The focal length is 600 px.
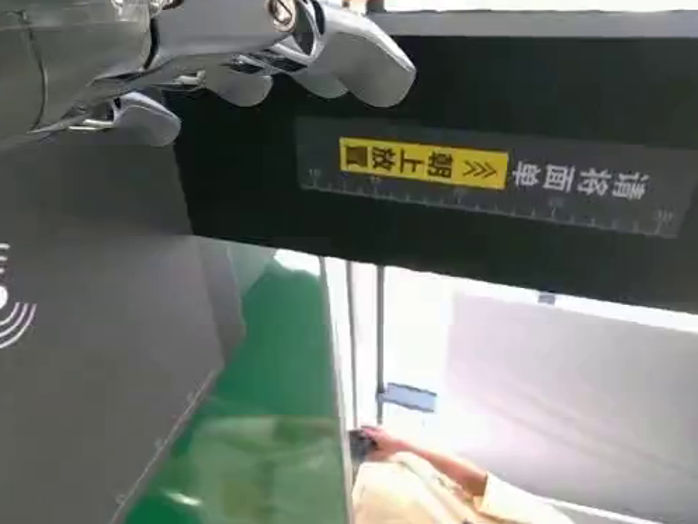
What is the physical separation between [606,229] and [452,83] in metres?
0.104

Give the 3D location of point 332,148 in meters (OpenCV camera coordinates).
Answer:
(-0.011, -0.065, 0.349)

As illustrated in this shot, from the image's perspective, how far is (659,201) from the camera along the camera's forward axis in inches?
11.84

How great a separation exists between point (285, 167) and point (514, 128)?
0.134m

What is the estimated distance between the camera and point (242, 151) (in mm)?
374

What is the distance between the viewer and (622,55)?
27.3cm

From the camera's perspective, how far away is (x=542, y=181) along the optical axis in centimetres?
31.5

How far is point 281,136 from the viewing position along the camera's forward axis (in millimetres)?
358

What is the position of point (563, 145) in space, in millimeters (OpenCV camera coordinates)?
(99, -55, 302)

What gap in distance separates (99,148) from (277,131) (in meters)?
0.103

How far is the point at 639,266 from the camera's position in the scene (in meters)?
0.321

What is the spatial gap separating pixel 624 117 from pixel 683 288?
93 millimetres

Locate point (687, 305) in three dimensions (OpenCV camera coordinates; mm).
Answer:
(166, 22, 323)

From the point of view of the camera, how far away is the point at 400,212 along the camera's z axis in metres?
0.356

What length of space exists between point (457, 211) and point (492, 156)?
0.037 m

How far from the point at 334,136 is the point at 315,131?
0.012 m

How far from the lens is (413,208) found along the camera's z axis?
1.154 ft

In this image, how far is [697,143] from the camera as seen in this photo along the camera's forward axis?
0.925 feet
